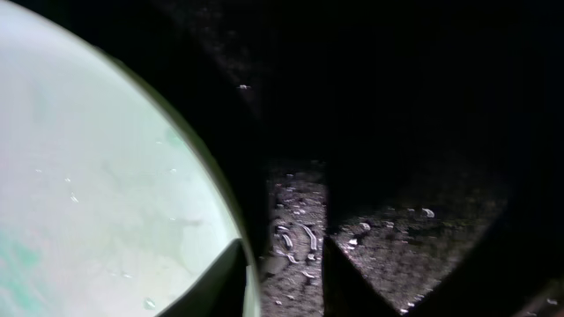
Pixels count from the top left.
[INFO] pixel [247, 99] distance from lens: 0.087m
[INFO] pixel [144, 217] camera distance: 0.110m
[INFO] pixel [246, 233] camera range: 0.102m
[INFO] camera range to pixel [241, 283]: 0.083m
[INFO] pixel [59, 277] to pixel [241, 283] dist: 0.104m
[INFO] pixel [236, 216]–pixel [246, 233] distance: 0.007m
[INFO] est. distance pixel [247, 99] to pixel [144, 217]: 0.063m
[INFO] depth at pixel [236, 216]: 0.101m
